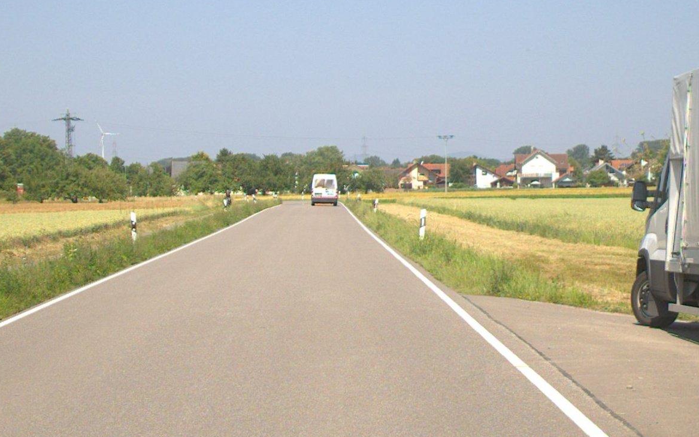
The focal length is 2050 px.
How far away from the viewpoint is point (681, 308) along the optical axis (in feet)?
75.4

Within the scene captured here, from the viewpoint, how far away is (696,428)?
13.0 metres

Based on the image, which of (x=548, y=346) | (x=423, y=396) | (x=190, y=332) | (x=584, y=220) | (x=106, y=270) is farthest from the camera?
(x=584, y=220)

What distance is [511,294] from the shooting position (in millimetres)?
27953

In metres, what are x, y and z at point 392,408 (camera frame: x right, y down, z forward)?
(0.29, 1.28, 13.91)

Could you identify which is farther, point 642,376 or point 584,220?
point 584,220

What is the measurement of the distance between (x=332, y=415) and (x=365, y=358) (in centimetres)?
430

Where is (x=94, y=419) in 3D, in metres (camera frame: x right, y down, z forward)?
(-1.65, 1.29, 13.29)

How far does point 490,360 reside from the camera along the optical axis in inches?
692

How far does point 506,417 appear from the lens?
13401 mm

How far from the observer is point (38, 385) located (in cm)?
1585

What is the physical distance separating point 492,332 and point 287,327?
2128mm

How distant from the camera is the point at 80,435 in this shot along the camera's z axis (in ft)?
40.9

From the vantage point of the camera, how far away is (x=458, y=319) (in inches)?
901

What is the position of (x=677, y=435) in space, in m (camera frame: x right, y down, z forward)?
(1.99, 1.31, 12.47)

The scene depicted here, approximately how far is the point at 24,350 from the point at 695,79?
25.0 feet

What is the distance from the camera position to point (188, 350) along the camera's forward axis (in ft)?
62.1

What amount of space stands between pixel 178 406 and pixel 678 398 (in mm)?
3650

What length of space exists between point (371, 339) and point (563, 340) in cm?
191

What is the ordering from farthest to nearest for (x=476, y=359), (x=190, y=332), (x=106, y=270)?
(x=106, y=270) → (x=190, y=332) → (x=476, y=359)

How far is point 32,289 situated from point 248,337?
8.31 meters
